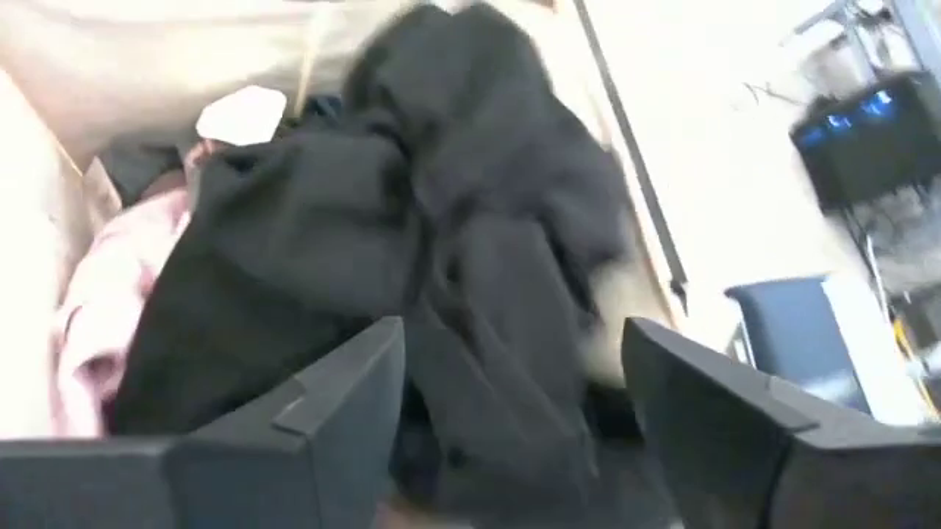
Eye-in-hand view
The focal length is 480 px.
Straight-line distance, gripper fingertips to the pink shirt seen at (109, 300)?

About 202 millimeters

